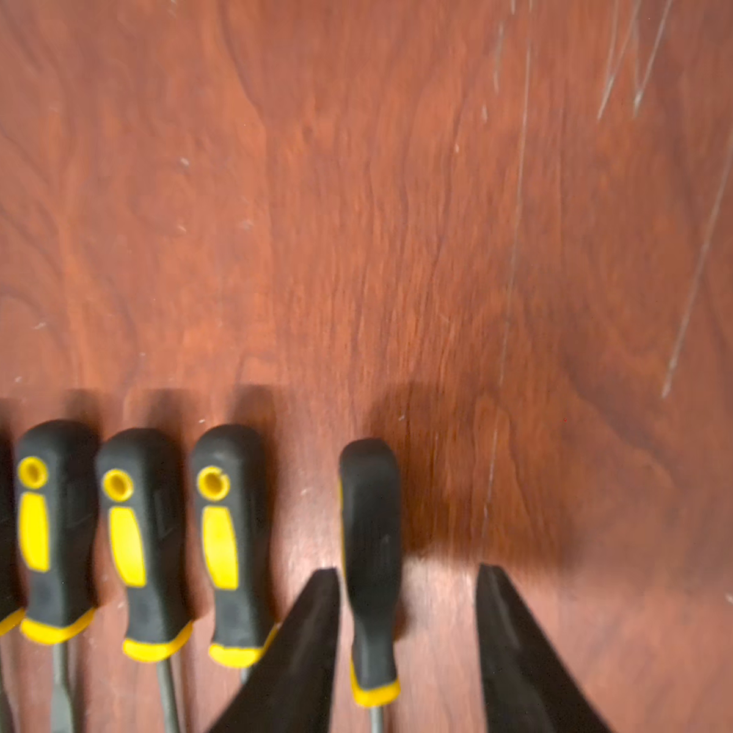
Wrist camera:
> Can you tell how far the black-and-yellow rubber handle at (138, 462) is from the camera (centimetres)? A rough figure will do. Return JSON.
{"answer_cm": 11}
